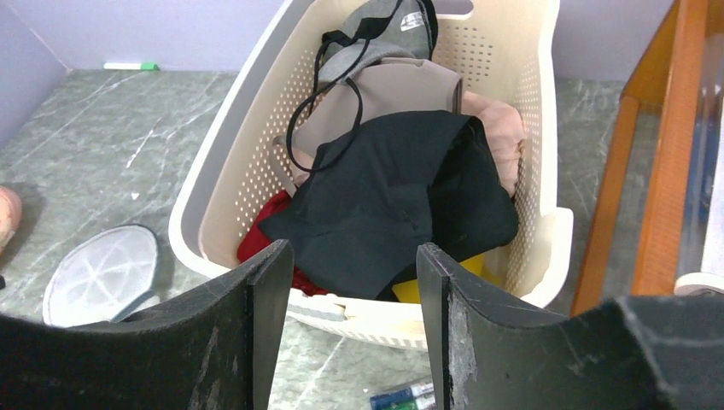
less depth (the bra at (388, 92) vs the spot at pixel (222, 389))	spot at pixel (222, 389)
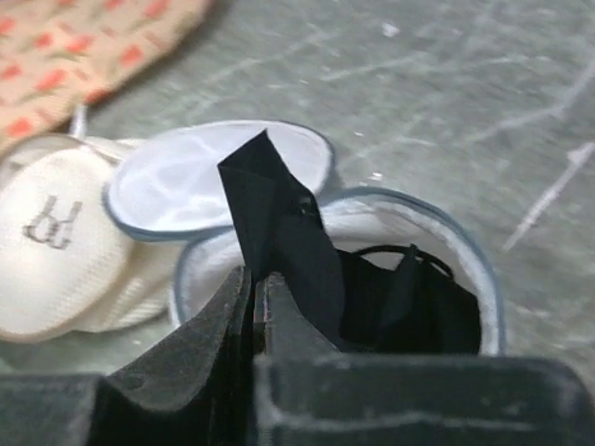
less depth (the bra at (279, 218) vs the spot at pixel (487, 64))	bra at (279, 218)
